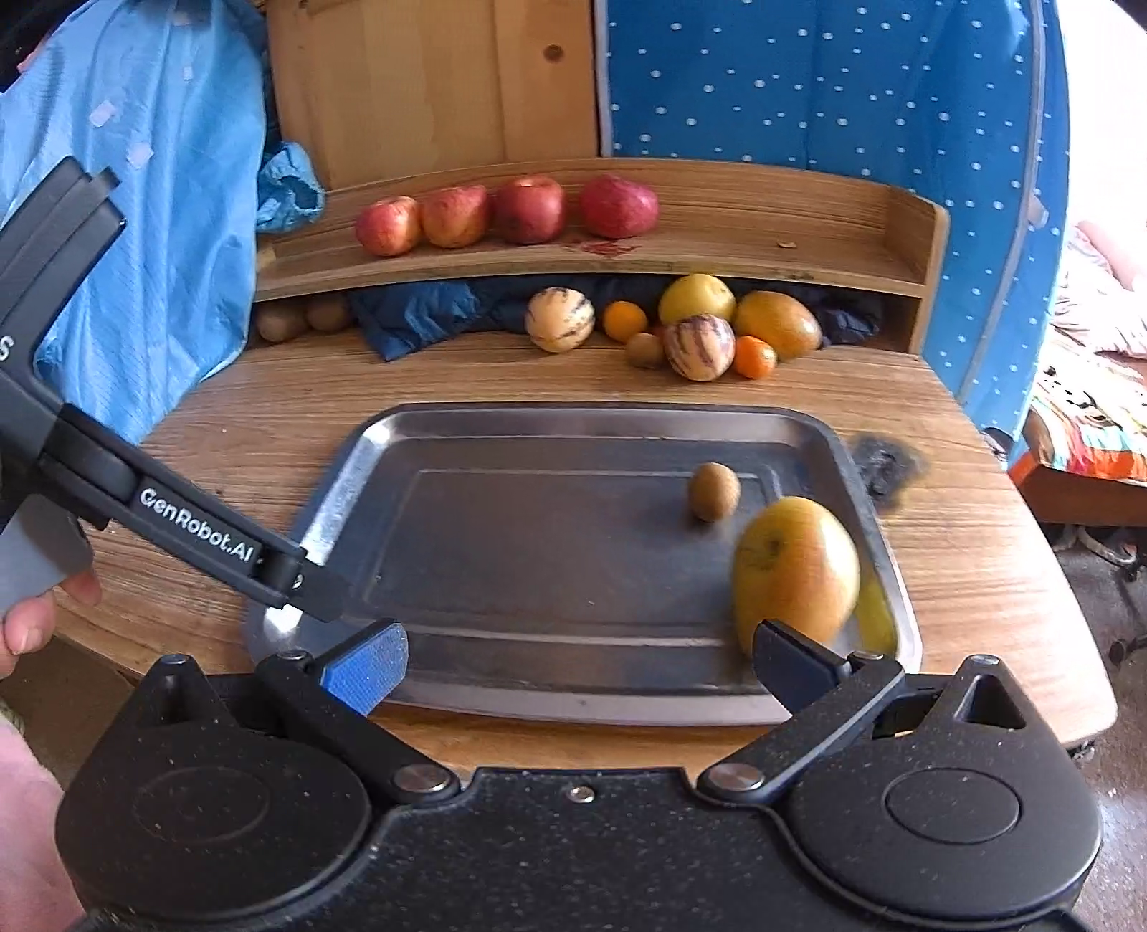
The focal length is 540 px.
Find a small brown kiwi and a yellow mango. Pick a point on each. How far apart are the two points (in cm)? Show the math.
Small brown kiwi: at (714, 492), depth ≈ 26.1 cm
Yellow mango: at (796, 570), depth ≈ 18.4 cm
Gap across the image ≈ 3.1 cm
Depth gap = 26.1 − 18.4 = 7.7 cm
Total distance = √(gap across the image² + depth gap²) = √(3.1² + 7.7²) = 8.3 cm
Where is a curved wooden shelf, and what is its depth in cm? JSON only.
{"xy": [788, 251], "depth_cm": 41.1}
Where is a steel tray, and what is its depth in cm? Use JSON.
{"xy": [543, 436], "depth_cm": 33.1}
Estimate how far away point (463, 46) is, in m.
0.373
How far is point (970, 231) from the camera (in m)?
0.375
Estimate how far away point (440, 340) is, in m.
0.452
